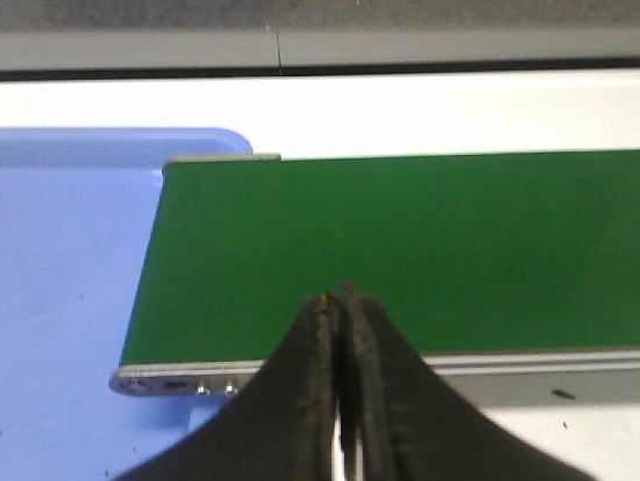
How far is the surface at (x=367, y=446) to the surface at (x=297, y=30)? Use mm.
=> The surface at (x=367, y=446) and the surface at (x=297, y=30) are 488 millimetres apart.
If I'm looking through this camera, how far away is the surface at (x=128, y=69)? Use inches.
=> From the lens, the surface at (x=128, y=69) is about 22 inches away.
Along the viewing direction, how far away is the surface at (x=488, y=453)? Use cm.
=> The distance between the lens and the surface at (x=488, y=453) is 6 centimetres.
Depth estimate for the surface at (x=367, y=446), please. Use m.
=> The surface at (x=367, y=446) has a depth from the camera of 0.07 metres.
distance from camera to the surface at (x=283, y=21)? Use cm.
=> Seen from the camera, the surface at (x=283, y=21) lies at a depth of 50 centimetres.
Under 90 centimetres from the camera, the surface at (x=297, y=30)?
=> Yep.
